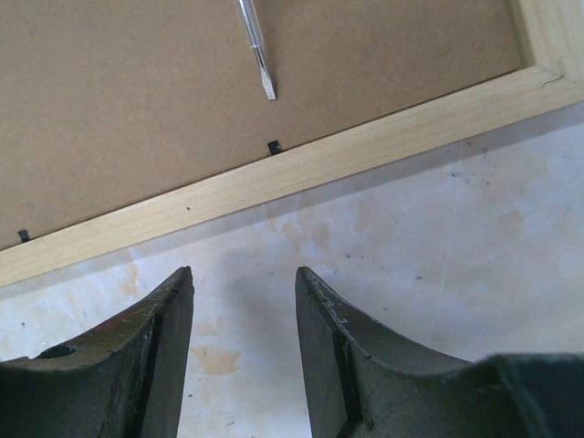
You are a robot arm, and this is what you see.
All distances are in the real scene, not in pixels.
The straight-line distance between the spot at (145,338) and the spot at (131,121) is 4.2 inches.
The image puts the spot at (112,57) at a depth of 6.0 inches.
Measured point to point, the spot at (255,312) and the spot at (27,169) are 4.7 inches apart.
